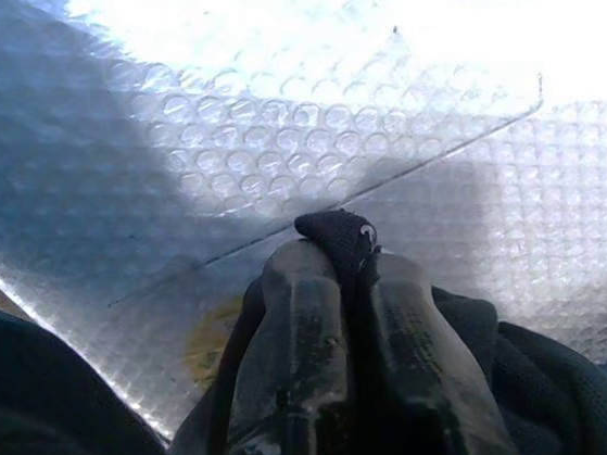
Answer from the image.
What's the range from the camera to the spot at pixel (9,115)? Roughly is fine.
It's 12 centimeters away.
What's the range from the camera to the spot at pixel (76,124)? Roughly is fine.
It's 12 centimeters away.
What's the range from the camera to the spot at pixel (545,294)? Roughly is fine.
It's 19 centimeters away.
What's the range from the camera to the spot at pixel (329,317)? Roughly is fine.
It's 6 centimeters away.
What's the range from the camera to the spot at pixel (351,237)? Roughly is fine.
It's 9 centimeters away.
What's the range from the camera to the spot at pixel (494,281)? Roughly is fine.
It's 18 centimeters away.
